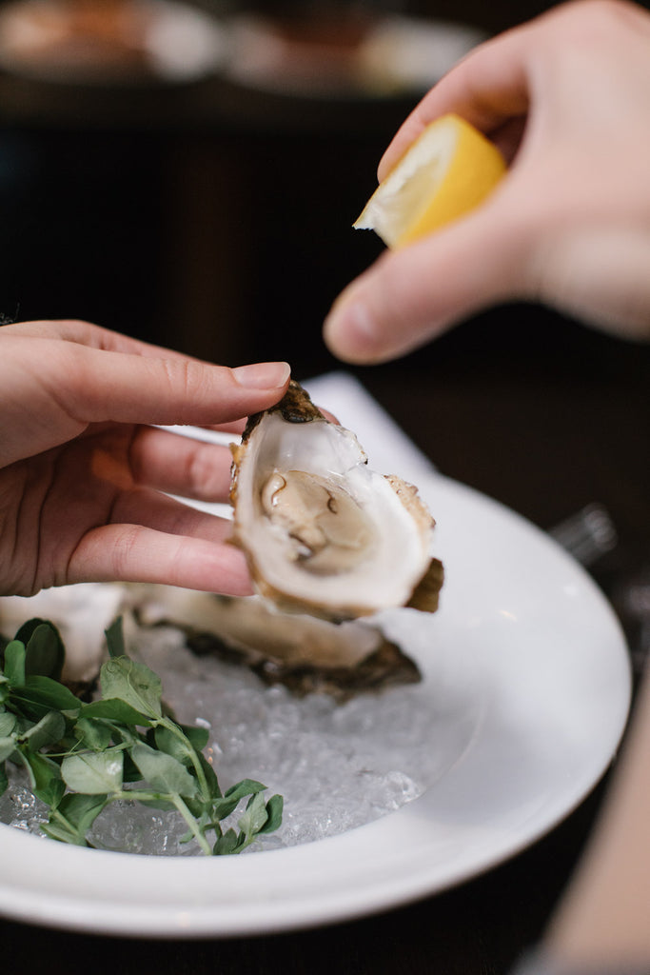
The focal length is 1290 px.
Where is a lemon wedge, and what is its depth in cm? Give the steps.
Location: (434, 181)
Edges: (375, 232), (486, 138)
Size in the image = √((486 - 375)² + (232 - 138)²) = 145 px
Real size ≈ 4.5 cm
Depth = focal length × real size / size in the image = 1290 × 4.5 / 145 = 40.0 cm
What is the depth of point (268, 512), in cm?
43.6
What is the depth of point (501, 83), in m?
0.419
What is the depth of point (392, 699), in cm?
54.8
